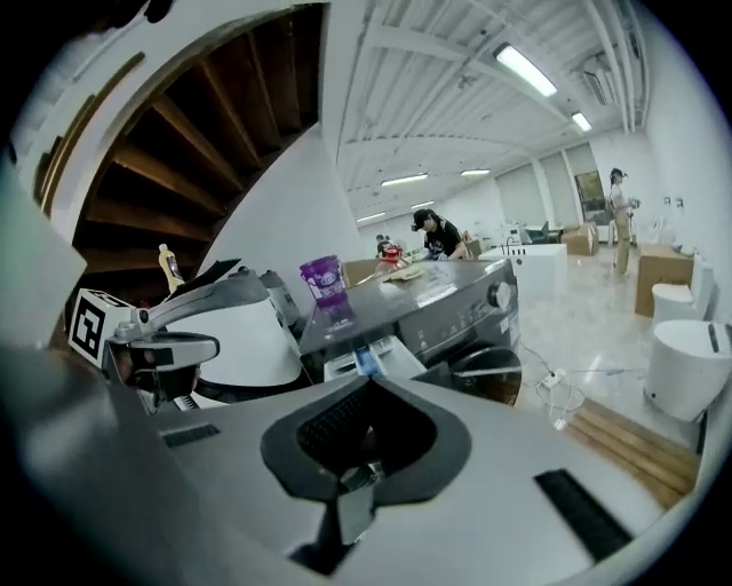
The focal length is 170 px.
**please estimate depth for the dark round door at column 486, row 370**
Roughly 14.0 inches.

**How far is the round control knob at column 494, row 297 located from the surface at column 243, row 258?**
Roughly 73.4 inches.

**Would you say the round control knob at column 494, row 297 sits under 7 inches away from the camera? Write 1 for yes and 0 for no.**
0

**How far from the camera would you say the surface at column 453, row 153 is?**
Roughly 119.7 inches.

